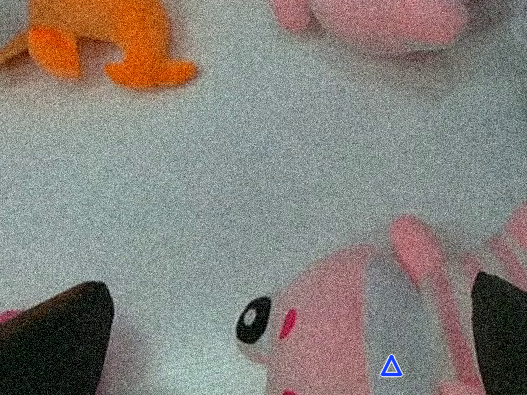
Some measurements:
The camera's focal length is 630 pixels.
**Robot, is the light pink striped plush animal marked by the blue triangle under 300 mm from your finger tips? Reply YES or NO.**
YES

